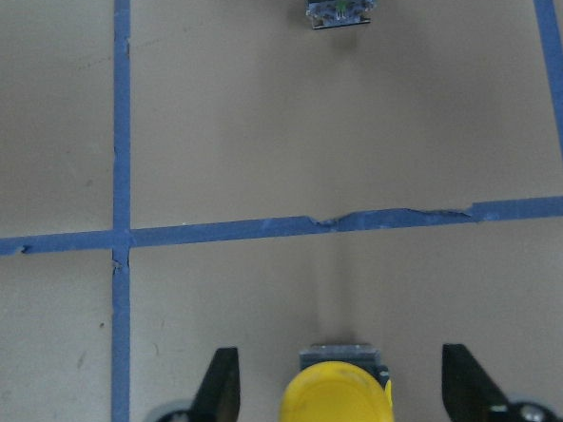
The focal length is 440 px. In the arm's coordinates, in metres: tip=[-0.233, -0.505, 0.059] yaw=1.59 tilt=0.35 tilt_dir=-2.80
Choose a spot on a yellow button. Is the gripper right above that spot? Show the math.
Yellow button: at (333, 398)
Where the gripper would land: (338, 365)
Gap right in the image ≈ -0.001 m
Gap up in the image ≈ -0.007 m
Image right, in the arm's axes = (cos(yaw), sin(yaw)) = (cos(1.59), sin(1.59)) = (-0.019, 1.000)
Image up, in the arm's axes = (-sin(yaw), cos(yaw)) = (-1.000, -0.019)
Move = gap right * image right + gap up * image up = -0.001 * (-0.019, 1.000) + (-0.007) * (-1.000, -0.019) = (0.007, -0.001) m
Target = tip + move = (-0.233, -0.505) + (0.007, -0.001) = (-0.226, -0.506) m
Length of the move = sqrt(0.007^2 + (-0.001)^2) = 0.007 m
Lined up (within 0.02 m)? 0.007 < 0.02, so yes
